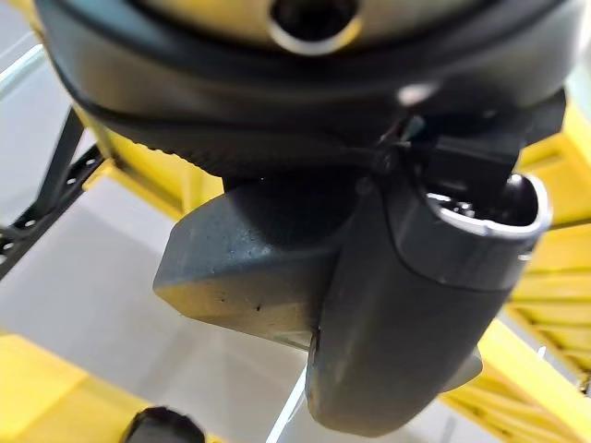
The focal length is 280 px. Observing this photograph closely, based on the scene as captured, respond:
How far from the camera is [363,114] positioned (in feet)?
0.170

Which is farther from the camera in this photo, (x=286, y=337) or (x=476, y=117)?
(x=286, y=337)

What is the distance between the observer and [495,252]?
0.176 feet

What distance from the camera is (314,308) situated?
86 mm

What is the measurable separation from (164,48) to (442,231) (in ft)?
0.187

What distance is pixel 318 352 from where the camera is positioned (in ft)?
0.275

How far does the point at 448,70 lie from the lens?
46 mm

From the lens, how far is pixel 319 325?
9.0 cm

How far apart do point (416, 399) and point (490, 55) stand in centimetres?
7.9

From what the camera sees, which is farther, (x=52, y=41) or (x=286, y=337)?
(x=286, y=337)

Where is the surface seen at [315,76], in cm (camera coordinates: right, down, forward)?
(0.1, -2.6, 4.7)

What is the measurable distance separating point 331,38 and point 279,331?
8.4cm

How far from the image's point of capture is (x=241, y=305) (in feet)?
0.293

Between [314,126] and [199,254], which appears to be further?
[199,254]

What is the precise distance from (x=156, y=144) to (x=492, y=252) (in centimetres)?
7.2

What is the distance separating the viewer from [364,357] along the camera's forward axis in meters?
0.072

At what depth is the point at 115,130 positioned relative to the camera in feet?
0.198

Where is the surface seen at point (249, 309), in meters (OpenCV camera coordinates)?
(-0.019, 0.024, 0.090)

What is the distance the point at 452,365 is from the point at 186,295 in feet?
0.264

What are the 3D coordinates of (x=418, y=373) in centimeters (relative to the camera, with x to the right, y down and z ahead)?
(2.7, 3.5, 7.1)

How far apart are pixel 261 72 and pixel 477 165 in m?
0.043
